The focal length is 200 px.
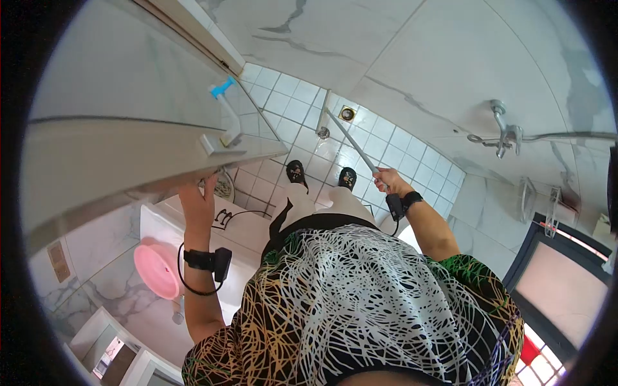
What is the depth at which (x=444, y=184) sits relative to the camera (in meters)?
1.40

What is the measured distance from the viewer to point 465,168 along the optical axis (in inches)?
48.72

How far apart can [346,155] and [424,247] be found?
1.01 meters

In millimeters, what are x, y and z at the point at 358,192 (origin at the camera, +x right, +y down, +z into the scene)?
(255, 5, 1373)

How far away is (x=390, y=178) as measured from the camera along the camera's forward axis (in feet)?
1.81

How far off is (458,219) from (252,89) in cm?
185.7

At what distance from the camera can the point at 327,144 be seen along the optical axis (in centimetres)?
131.8

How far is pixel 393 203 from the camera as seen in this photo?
0.48 meters

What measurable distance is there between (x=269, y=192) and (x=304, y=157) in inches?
13.56

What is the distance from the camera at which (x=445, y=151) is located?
123.7 cm

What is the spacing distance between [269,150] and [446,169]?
4.438 ft

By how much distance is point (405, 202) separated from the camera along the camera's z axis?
1.590 feet

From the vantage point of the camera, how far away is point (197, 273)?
0.30 m

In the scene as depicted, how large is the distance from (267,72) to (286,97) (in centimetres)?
25.3

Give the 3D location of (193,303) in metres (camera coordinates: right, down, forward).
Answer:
(-0.260, 0.227, 0.291)

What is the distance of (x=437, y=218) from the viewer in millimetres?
403

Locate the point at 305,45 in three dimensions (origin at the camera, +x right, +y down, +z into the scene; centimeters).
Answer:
(-7.3, -64.9, 70.7)

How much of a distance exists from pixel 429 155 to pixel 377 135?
453 mm
